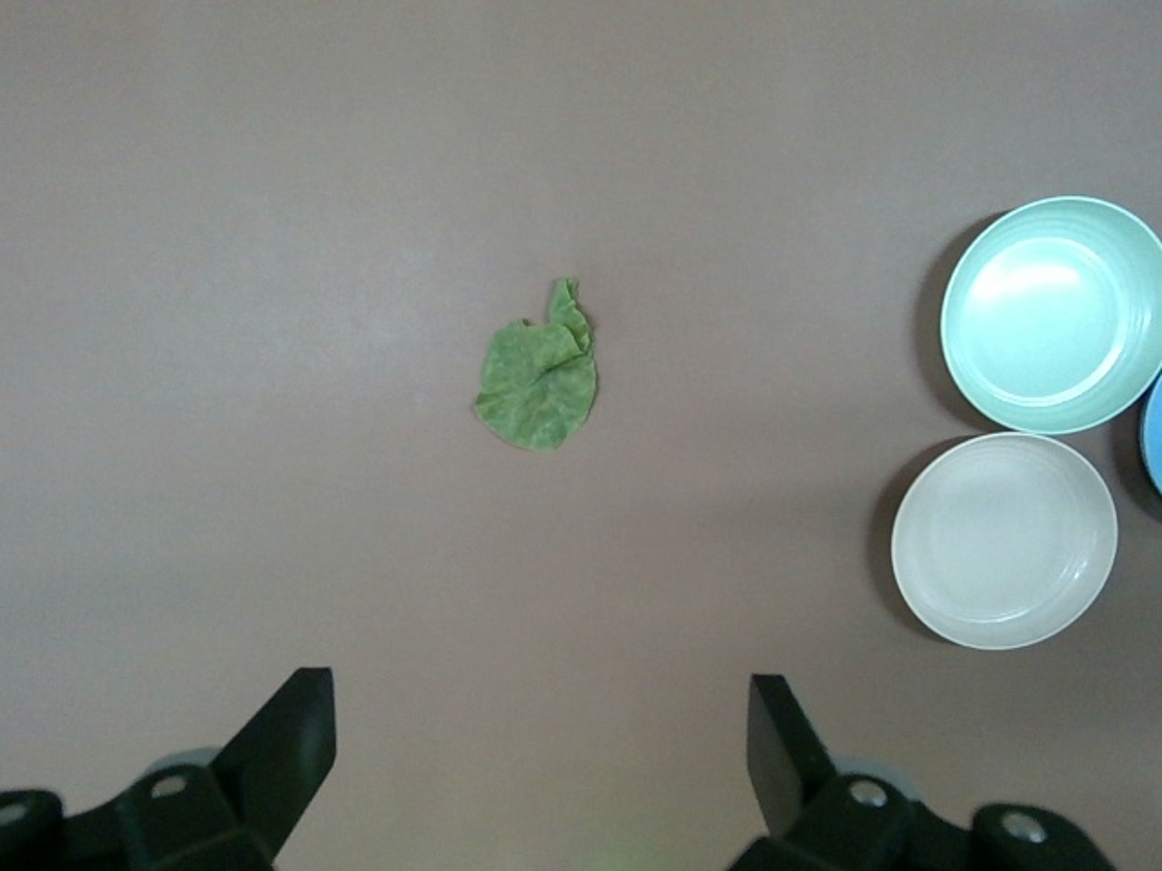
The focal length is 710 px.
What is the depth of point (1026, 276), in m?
0.603
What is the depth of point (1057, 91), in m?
0.589
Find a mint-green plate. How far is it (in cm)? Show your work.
Position in the image: (1050, 318)
Edge pixels: (1051, 200), (1051, 432)
Apparent size = 432 − 200 = 232 px
True size ≈ 19.6 cm
Distance = focal length × true size ÷ apparent size = 710 × 19.6 ÷ 232 = 60.0 cm
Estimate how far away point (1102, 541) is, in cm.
61.7
